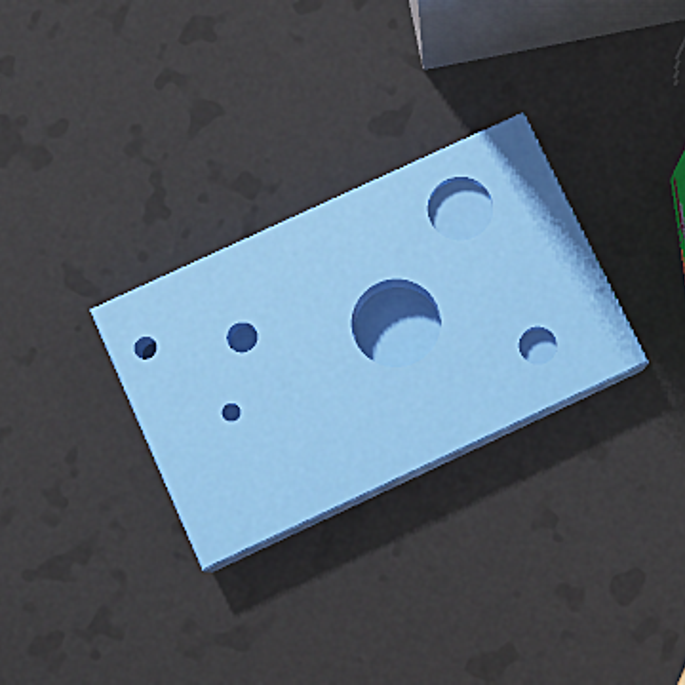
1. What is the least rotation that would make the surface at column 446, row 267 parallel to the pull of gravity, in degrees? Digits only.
90
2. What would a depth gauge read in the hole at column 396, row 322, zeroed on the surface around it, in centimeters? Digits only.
1
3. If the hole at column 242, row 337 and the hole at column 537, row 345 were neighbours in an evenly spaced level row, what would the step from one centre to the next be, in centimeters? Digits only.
6
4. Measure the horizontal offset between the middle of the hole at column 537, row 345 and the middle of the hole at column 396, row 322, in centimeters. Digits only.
3
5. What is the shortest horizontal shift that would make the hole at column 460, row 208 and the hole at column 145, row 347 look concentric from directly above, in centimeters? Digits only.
7
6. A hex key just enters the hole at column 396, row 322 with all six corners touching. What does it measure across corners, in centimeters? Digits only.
2
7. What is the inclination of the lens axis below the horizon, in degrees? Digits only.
79
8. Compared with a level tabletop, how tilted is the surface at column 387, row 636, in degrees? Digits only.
0
